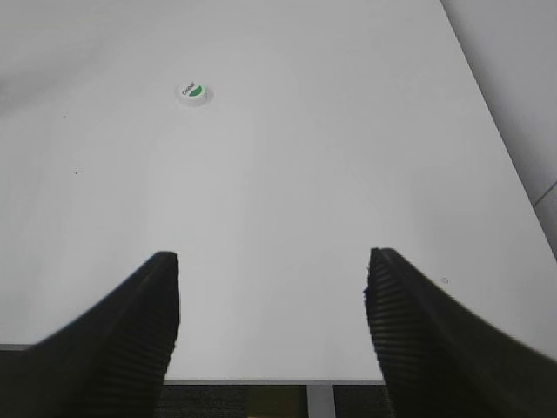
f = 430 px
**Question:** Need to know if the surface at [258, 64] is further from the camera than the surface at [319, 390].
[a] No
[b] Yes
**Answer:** b

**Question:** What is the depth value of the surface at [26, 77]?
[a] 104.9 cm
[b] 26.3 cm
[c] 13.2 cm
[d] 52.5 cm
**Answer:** d

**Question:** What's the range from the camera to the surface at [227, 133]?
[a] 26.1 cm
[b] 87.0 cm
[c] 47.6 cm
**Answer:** c

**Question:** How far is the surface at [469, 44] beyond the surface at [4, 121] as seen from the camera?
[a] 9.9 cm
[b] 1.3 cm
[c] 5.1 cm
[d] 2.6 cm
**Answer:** a

